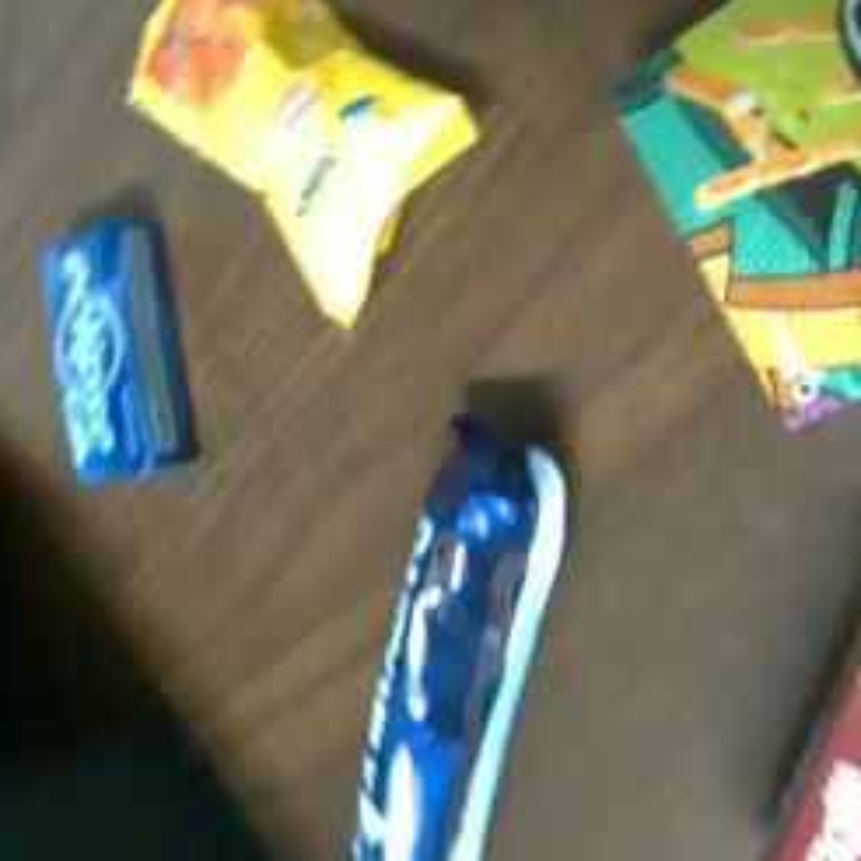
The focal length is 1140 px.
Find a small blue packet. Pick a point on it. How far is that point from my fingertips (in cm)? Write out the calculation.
Where the fingertips would meet: pixel (344, 811), depth ≈ 9.5 cm
Small blue packet: pixel (491, 519), depth ≈ 25.9 cm
Forward = object depth - fingertip depth = 25.9 - 9.5 = 16.4 cm
Right of the fingertips ≈ 3.3 cm
Down from the fingertips ≈ -0.6 cm
Total distance = √(forward² + right² + down²) = √(16.4² + 3.3² + (-0.6)²) = 16.7 cm
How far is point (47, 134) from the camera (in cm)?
38.9
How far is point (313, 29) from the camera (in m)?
0.296
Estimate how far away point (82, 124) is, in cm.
37.8
